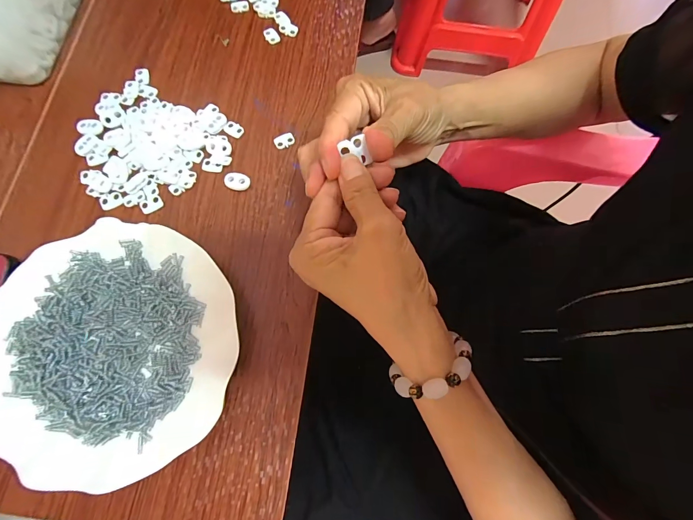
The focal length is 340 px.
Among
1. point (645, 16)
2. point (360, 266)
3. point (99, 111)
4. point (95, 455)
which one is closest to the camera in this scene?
point (360, 266)

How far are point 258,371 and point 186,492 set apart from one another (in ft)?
0.313

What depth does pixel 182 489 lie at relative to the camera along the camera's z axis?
0.246 meters

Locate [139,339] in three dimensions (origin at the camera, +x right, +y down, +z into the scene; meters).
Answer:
(-0.161, 0.062, 0.263)

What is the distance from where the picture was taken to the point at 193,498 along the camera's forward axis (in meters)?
0.244

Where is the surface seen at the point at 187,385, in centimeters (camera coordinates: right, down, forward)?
(-11.9, 9.3, 25.2)

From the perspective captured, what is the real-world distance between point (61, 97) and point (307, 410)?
0.401 meters

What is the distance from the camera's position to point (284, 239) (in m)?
0.299

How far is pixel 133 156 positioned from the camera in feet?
1.010

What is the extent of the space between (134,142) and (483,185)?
1.277 feet

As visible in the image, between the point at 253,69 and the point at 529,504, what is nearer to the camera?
the point at 529,504

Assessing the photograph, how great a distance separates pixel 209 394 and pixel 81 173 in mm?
233

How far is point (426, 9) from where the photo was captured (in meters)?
0.838

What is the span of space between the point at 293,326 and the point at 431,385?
12.9 cm

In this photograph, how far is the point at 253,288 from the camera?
0.286m

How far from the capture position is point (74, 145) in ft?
1.017

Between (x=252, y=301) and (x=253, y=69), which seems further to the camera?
(x=253, y=69)

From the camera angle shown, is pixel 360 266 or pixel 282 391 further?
pixel 282 391

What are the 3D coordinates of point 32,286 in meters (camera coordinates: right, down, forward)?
(-0.245, 0.020, 0.263)

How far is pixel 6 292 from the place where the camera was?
259 millimetres

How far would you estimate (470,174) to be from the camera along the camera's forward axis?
1.354 ft

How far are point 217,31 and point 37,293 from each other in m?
0.299

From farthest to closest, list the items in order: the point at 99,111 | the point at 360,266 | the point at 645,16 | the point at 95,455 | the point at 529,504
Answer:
1. the point at 645,16
2. the point at 99,111
3. the point at 95,455
4. the point at 529,504
5. the point at 360,266
